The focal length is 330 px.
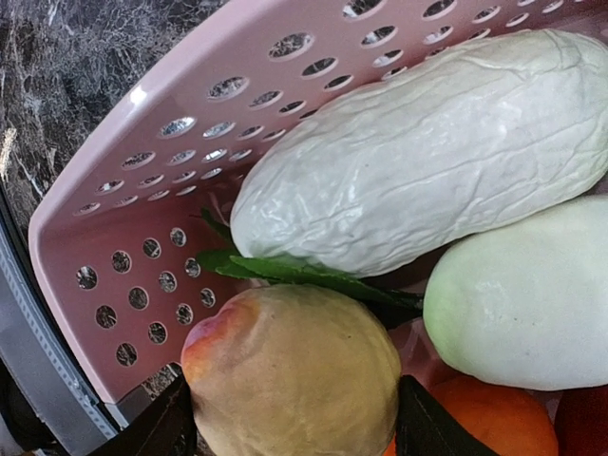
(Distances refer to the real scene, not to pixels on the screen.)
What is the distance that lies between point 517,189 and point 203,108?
0.234ft

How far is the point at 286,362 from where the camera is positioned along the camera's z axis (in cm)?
7.4

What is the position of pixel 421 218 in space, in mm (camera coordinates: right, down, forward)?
(30, -2, 73)

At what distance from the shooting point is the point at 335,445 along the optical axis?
0.232ft

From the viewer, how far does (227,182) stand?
13.0 centimetres

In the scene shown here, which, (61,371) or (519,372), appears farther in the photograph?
(61,371)

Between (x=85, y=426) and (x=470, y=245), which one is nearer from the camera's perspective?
(x=470, y=245)

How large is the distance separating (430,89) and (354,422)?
0.084 metres

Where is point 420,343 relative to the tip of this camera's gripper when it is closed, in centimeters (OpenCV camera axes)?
(5.1, -0.5, 2.8)

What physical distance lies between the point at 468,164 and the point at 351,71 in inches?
1.35

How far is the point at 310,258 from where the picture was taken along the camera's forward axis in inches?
3.39

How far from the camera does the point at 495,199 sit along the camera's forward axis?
2.58 inches

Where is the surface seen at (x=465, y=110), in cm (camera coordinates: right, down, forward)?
(3.7, -2.6, 6.1)

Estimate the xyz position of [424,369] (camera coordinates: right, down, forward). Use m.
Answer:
(0.055, 0.060, 0.123)

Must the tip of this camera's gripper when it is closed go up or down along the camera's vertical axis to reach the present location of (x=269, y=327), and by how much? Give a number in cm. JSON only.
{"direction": "up", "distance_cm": 2.8}

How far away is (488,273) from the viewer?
0.239ft

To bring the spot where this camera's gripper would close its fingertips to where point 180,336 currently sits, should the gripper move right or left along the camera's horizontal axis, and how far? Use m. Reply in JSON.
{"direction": "left", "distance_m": 0.041}

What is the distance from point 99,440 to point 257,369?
0.446 meters

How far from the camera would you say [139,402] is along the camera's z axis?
90mm

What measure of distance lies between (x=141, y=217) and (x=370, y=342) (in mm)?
87

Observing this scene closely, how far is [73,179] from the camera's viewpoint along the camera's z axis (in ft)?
0.202

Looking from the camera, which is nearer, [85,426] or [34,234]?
[34,234]

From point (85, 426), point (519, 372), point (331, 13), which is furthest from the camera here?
point (85, 426)

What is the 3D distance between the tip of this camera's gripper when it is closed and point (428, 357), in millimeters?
62

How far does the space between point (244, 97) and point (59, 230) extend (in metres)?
0.068

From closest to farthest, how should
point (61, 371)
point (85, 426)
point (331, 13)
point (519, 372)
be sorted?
1. point (331, 13)
2. point (519, 372)
3. point (61, 371)
4. point (85, 426)

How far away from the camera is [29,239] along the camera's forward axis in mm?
77
